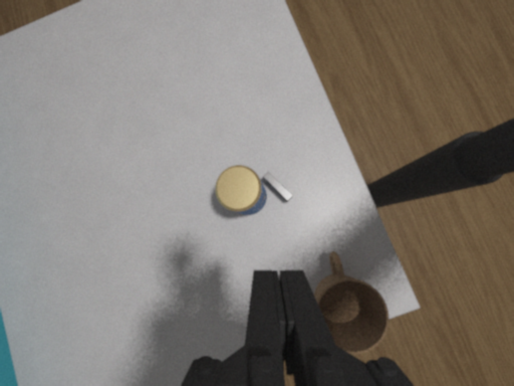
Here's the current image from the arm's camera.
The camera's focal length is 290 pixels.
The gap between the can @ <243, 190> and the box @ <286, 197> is 0.8 centimetres.
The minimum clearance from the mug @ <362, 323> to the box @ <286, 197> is 10.6 centimetres.
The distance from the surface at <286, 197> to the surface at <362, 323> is 22.6 centimetres.
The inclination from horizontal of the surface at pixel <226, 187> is 0°.
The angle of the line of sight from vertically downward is 9°.
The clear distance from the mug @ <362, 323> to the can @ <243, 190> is 13.0 centimetres.
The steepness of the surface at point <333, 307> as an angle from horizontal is 0°.
